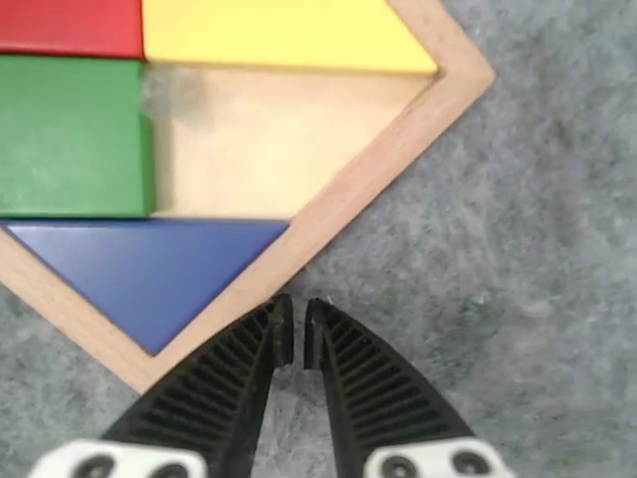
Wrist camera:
Q1. Distance of the green square at (69,135) from the lens? A rough figure will do.
A1. 10 centimetres

Q2. Distance of the point at (491,162) from the lens? A rough figure will do.
A2. 12 centimetres

Q3. Distance of the point at (351,352) from the lens? A rough figure will do.
A3. 10 centimetres

Q4. Distance of the point at (396,435) from the lens? A rough figure will do.
A4. 8 centimetres

Q5. Distance of the point at (288,275) from the lens? A rough figure will do.
A5. 12 centimetres

Q6. Distance of the point at (609,250) from the lens? A rough figure will do.
A6. 13 centimetres

